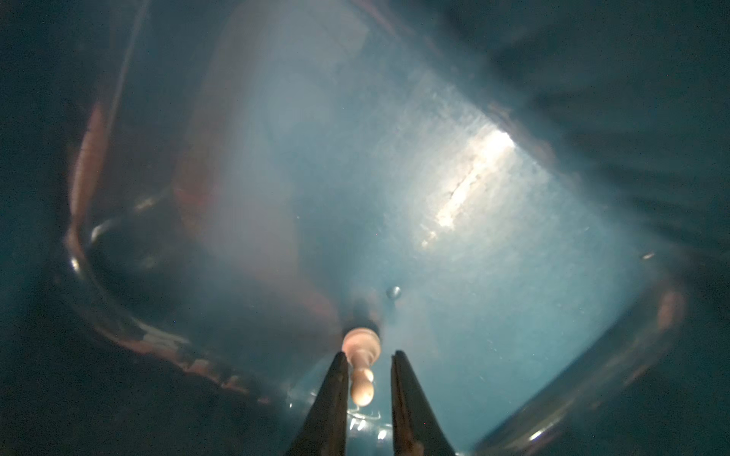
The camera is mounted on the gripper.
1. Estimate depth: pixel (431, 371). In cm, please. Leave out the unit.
11.7
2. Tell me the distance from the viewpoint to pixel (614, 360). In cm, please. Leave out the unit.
11.4
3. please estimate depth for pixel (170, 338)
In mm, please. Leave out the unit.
102
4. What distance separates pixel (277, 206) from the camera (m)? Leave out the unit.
0.085
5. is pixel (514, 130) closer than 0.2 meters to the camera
Yes
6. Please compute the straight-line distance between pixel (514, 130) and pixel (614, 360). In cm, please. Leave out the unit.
11.2
